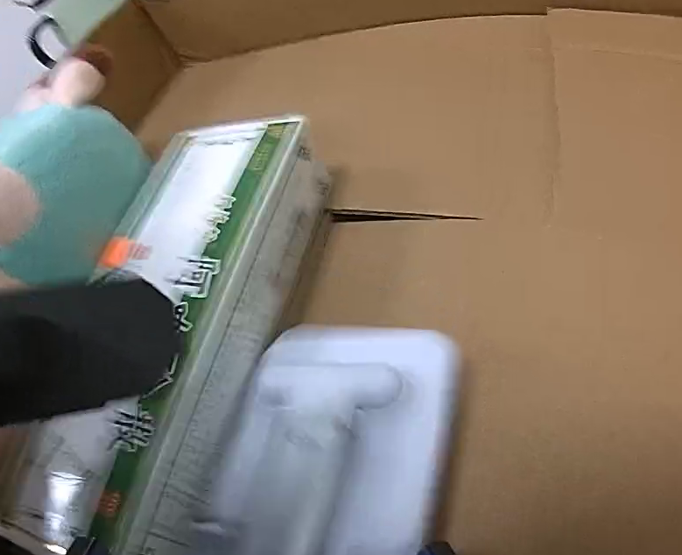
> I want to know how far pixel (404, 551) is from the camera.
11.4 centimetres.
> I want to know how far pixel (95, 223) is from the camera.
19.1 centimetres.
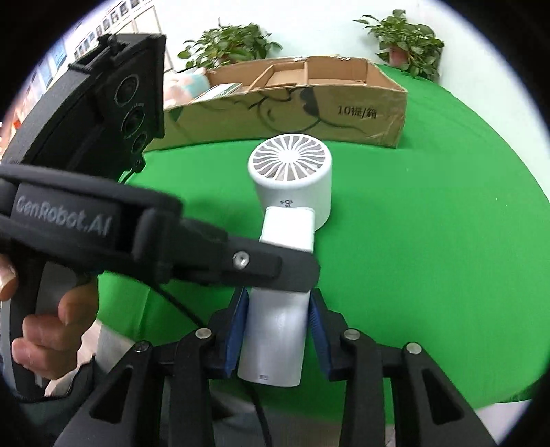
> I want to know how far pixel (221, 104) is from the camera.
21.3 centimetres.
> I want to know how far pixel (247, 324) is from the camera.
9.9 centimetres.
